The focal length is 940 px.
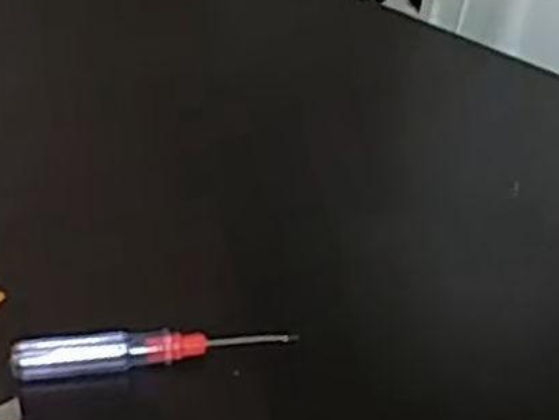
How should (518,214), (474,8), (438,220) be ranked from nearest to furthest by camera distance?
(518,214) → (438,220) → (474,8)

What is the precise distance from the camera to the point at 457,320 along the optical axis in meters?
0.652

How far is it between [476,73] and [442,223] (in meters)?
0.107

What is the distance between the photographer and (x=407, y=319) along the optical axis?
68.9 cm

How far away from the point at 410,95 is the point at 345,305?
17.8cm

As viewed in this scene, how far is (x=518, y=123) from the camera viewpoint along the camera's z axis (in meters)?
0.582

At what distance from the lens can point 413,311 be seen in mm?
685

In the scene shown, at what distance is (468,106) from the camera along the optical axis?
62.1cm

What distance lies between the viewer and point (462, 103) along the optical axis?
625 millimetres

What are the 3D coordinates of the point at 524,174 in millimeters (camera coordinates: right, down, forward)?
(151, -22, 583)

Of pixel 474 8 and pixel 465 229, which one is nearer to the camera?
pixel 465 229

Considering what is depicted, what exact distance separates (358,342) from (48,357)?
0.364 m

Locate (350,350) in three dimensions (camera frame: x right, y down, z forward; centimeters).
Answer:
(5.5, 10.9, 73.7)

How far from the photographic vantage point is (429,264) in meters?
0.668

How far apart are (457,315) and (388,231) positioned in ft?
0.276

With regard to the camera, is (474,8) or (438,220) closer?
(438,220)

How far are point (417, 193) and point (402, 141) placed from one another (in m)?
0.040

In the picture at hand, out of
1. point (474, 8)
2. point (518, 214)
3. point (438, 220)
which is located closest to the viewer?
point (518, 214)

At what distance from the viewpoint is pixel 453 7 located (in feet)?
2.433

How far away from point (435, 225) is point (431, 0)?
20.5 cm

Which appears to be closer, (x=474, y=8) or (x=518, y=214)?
(x=518, y=214)

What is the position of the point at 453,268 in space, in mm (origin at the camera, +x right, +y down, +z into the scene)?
(119, 40, 650)

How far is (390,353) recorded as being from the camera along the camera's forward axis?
0.709 meters
